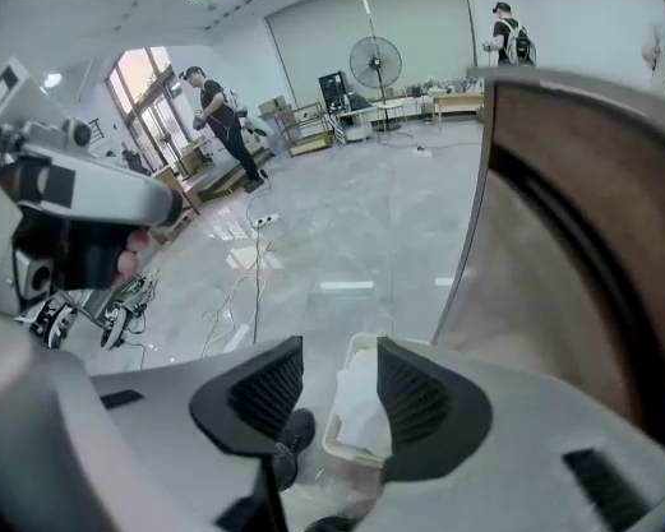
Is the spot at x=488, y=254 nearer the camera than the spot at x=504, y=259, or is it the reverse?
=> the spot at x=504, y=259
How far apart, point to point, are the spot at x=488, y=254 and the spot at x=276, y=249?
=> Straight line: 4.1 feet.
For this image, is the spot at x=323, y=227 less than 10 feet away from the camera?
=> yes
6 feet — is the spot at x=290, y=143 closer than that to the camera?
=> no
